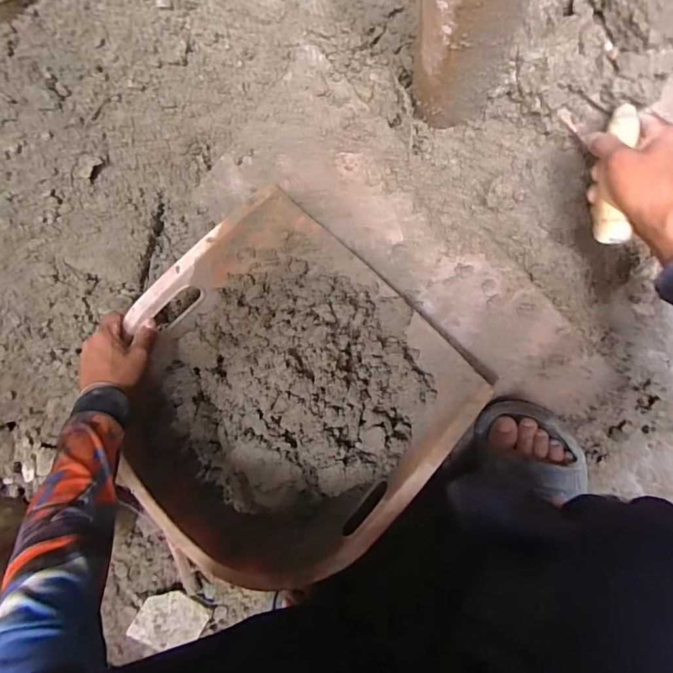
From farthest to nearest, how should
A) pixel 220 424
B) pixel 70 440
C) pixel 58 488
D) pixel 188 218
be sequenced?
pixel 188 218 → pixel 220 424 → pixel 70 440 → pixel 58 488

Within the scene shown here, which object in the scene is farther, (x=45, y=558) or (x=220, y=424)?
(x=220, y=424)

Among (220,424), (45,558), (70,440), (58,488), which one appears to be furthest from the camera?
(220,424)

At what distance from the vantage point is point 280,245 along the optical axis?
0.596 m

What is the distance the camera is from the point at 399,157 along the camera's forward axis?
0.529m

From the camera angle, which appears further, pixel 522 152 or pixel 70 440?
pixel 522 152

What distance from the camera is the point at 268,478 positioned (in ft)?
1.869

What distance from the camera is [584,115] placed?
0.492m

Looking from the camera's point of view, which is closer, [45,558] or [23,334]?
[45,558]

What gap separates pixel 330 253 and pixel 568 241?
0.288m

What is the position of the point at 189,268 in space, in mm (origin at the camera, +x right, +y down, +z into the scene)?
(-190, -89, 583)

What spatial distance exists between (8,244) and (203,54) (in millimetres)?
392

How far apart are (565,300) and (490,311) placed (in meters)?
0.085

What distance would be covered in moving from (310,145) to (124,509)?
60.7 cm

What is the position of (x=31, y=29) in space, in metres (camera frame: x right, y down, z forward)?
(-0.432, -0.436, 0.640)

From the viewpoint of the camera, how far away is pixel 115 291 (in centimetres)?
71.8

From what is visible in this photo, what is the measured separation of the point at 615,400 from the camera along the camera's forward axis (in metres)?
0.516

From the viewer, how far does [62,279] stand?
0.691m

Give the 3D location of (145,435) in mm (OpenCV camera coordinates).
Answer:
(-255, 133, 604)

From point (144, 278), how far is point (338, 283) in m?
0.336

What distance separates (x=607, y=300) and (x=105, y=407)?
0.576 meters

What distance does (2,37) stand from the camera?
636 mm

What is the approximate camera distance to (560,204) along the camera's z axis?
1.762ft
